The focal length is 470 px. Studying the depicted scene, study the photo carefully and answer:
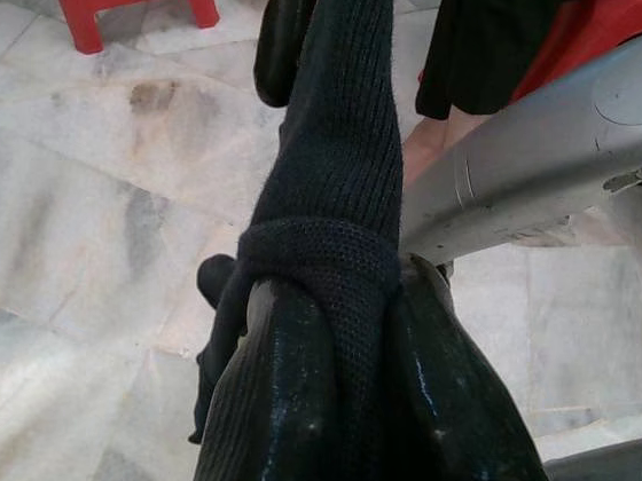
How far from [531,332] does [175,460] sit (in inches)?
26.72

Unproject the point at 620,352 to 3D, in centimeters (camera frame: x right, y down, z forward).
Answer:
(56.7, 21.2, 87.7)

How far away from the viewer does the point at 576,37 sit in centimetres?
70.0

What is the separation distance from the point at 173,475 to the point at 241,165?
60.2cm

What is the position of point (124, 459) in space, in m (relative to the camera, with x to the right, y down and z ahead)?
(-0.321, 0.359, 0.734)

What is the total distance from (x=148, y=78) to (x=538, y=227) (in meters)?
0.956

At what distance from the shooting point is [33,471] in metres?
0.712

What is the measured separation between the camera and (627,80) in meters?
0.282

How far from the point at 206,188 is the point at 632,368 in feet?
2.930

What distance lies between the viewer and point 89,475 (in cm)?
71.9

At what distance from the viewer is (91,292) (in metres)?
0.835

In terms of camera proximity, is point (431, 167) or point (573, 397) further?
point (573, 397)

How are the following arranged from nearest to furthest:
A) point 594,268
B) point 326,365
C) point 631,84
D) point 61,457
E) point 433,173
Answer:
point 326,365 < point 631,84 < point 433,173 < point 61,457 < point 594,268

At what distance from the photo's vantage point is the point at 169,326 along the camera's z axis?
827 millimetres

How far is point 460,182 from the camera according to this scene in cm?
36.9

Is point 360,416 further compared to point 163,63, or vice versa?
point 163,63

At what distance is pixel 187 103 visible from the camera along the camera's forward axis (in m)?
1.031

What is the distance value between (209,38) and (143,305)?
0.674 metres

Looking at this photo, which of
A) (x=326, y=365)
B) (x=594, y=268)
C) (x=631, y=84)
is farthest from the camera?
(x=594, y=268)

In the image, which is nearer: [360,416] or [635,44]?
[360,416]

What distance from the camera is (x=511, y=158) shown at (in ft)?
1.092

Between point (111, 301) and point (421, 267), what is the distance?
85.8 cm

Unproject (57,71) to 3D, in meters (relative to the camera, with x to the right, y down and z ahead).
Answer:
(-0.590, -0.379, 1.021)
